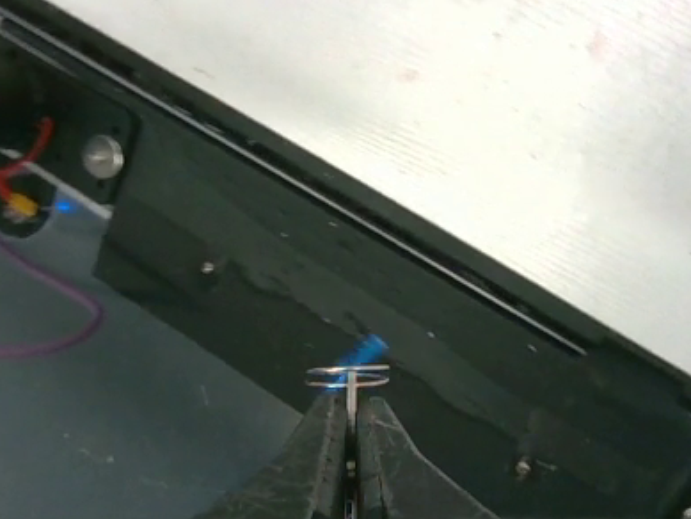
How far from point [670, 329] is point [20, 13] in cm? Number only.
47.3

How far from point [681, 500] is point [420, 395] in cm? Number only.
16.2

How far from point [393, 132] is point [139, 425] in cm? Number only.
29.6

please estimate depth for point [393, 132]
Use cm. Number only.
41.5

